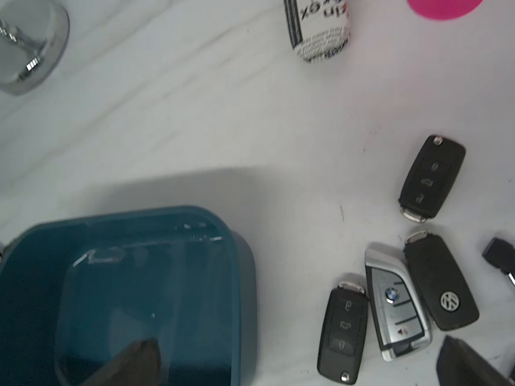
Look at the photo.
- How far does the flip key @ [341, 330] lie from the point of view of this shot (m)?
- 0.229 metres
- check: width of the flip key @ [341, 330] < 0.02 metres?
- No
